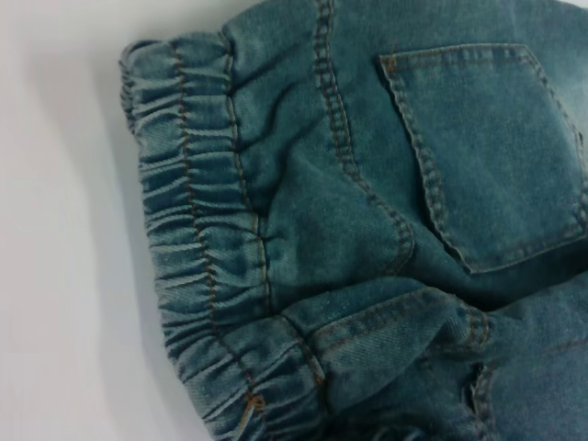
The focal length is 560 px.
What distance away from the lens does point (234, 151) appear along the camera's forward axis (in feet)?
0.77

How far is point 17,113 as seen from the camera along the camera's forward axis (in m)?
0.20

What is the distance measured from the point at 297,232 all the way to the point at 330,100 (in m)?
0.07

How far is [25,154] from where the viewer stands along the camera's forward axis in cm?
20.3

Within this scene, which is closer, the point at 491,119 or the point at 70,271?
the point at 70,271

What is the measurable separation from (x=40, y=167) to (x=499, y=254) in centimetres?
20.8

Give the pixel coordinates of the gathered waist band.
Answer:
(193, 247)

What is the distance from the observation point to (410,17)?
0.30m

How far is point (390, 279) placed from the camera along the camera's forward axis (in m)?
0.25

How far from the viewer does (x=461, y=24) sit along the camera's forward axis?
317mm

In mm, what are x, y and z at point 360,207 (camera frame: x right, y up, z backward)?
(32, 7, -247)

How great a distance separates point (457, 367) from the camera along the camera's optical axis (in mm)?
254

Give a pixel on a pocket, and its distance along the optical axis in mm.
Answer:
(496, 157), 292 mm

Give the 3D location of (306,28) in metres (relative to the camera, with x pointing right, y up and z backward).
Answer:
(0.009, 0.090, -0.260)

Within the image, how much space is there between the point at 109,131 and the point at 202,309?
78 millimetres

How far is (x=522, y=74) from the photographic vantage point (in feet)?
1.05

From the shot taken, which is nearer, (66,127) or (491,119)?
(66,127)

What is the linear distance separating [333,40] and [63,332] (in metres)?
0.18
